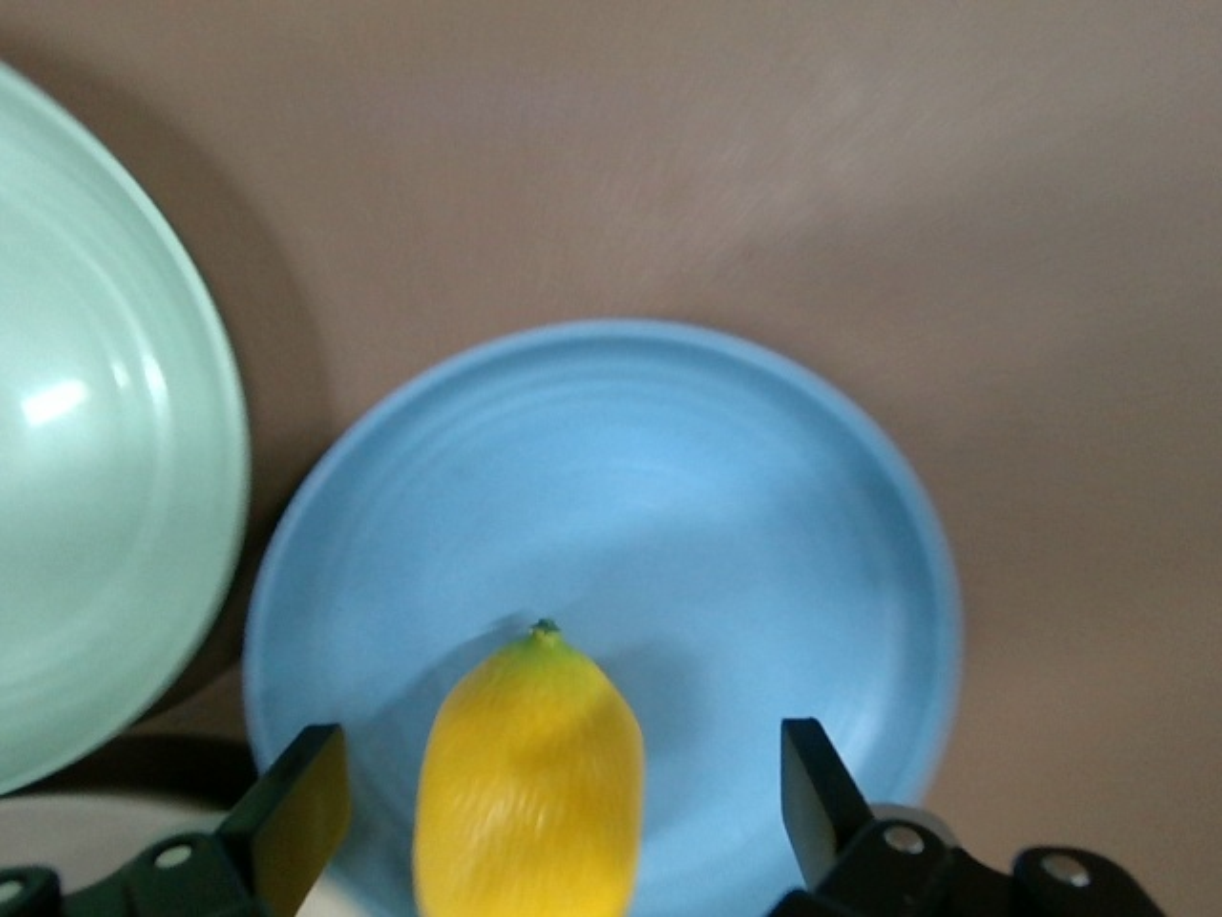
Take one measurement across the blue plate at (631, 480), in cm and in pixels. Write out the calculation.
Physical span ≈ 19.9 cm
Opposite edges: (249, 618), (961, 618)
Apparent span = 961 - 249 = 712 px
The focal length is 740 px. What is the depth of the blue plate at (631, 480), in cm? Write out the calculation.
Distance from the camera = focal length * physical span / apparent span = 740 * 19.9 / 712 = 20.7 cm
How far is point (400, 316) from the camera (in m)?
0.21
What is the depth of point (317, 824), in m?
0.13
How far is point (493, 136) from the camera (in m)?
0.20
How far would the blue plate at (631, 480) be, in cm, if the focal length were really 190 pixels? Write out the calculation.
Distance from the camera = focal length * physical span / apparent span = 190 * 19.9 / 712 = 5.3 cm
